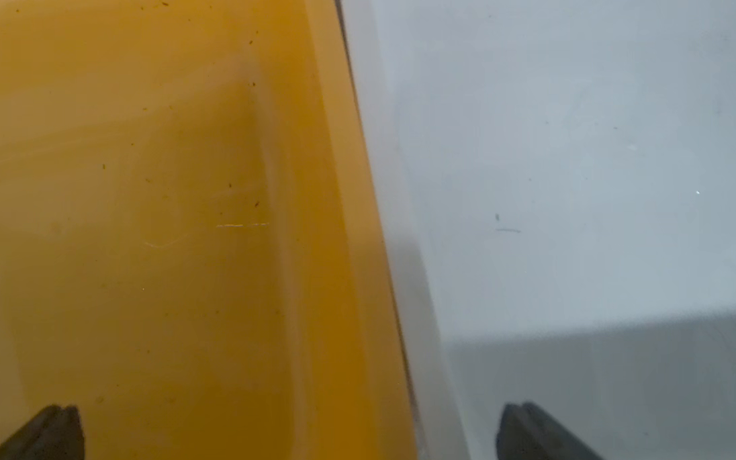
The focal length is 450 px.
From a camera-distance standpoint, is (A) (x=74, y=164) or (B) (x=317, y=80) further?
(A) (x=74, y=164)

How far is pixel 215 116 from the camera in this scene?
6.75 inches

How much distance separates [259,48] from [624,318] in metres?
0.164

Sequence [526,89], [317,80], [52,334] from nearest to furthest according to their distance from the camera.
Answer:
[317,80] < [52,334] < [526,89]

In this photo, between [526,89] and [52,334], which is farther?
[526,89]

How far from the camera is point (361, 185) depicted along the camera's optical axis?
0.105 metres

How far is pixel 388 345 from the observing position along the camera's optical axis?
10.1 centimetres

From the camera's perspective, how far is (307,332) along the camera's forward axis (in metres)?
0.161

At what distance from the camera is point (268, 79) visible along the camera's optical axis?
173 mm

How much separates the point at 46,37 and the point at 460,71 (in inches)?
7.00

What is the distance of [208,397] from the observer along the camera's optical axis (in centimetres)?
15.7

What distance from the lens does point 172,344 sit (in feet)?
0.517

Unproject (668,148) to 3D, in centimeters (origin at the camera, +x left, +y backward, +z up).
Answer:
(-11.2, -19.3, 3.1)

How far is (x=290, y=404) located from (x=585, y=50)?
0.568 ft

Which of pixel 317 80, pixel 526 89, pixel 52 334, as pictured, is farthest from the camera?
pixel 526 89

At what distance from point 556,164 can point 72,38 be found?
0.205 m

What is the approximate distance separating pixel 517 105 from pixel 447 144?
3.2 cm

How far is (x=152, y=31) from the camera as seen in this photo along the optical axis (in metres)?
0.173

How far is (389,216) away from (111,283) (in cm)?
11.5

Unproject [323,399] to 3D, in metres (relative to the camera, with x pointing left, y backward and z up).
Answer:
(0.016, -0.154, -0.051)

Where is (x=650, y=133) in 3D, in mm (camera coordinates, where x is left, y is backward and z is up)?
(-106, -193, 37)

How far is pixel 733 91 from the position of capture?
200mm

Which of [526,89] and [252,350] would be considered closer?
[252,350]
